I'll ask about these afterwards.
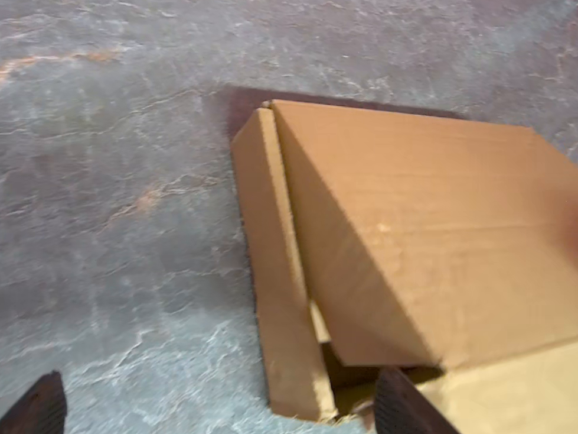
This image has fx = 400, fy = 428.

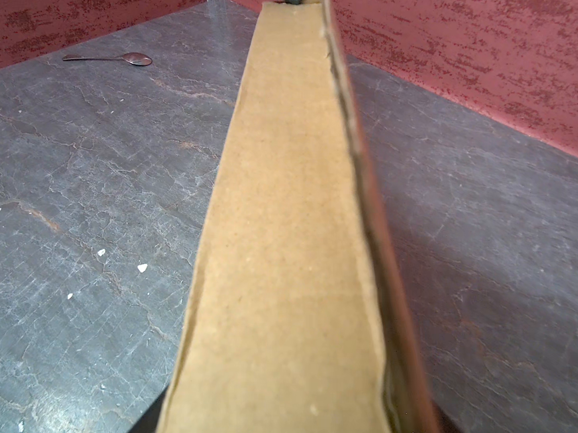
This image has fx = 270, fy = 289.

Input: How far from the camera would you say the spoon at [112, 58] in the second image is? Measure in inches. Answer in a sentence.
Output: The distance from the camera to the spoon at [112, 58] in the second image is 19.2 inches.
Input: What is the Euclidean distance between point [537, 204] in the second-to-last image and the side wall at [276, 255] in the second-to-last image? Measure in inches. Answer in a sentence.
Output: The distance separating point [537, 204] in the second-to-last image and the side wall at [276, 255] in the second-to-last image is roughly 6.8 inches.
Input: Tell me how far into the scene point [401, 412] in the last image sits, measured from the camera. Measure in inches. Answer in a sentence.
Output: The z-distance from the camera to point [401, 412] in the last image is 2.7 inches.
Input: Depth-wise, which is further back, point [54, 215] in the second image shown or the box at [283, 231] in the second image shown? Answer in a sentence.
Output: Of point [54, 215] in the second image shown and the box at [283, 231] in the second image shown, the one with the larger depth is point [54, 215] in the second image shown.
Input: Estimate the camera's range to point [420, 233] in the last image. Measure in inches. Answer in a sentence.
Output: The range from the camera to point [420, 233] in the last image is 11.2 inches.
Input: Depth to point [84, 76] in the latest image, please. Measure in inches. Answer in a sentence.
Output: The camera sees point [84, 76] in the latest image at a depth of 18.0 inches.
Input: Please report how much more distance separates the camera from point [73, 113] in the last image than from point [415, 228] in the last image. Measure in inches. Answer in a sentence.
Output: Point [73, 113] in the last image sits deeper in the scene than point [415, 228] in the last image, by 4.3 inches.
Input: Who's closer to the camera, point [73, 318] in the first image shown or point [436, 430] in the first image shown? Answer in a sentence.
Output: Depth-wise, of point [73, 318] in the first image shown and point [436, 430] in the first image shown, the nearer is point [436, 430] in the first image shown.
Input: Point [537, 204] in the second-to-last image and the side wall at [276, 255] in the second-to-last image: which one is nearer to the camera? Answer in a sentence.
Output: In the depth comparison of point [537, 204] in the second-to-last image and the side wall at [276, 255] in the second-to-last image, the closer one is the side wall at [276, 255] in the second-to-last image.
